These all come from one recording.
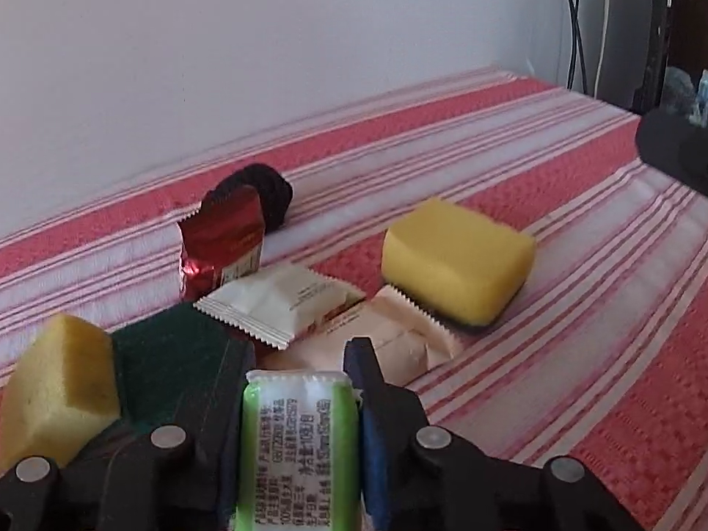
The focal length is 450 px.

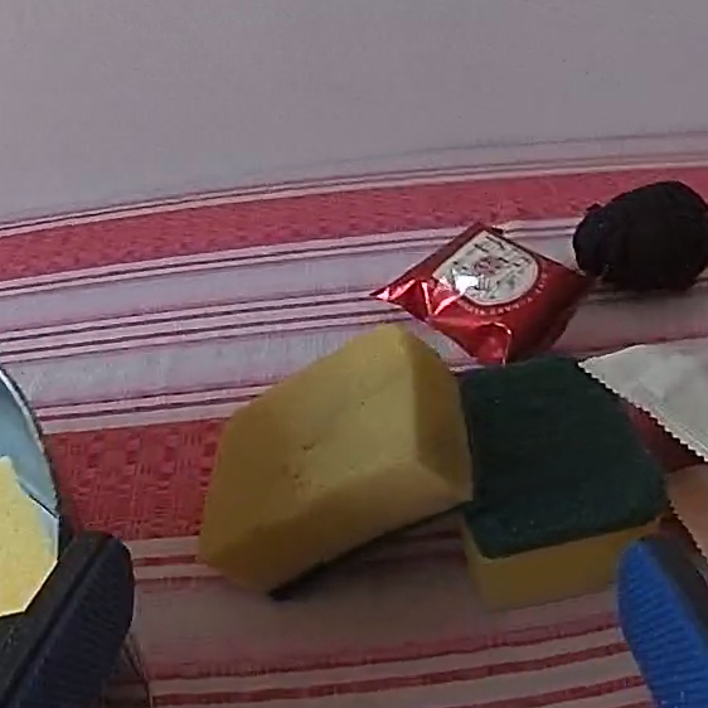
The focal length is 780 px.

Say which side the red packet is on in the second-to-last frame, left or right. Left
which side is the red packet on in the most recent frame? Right
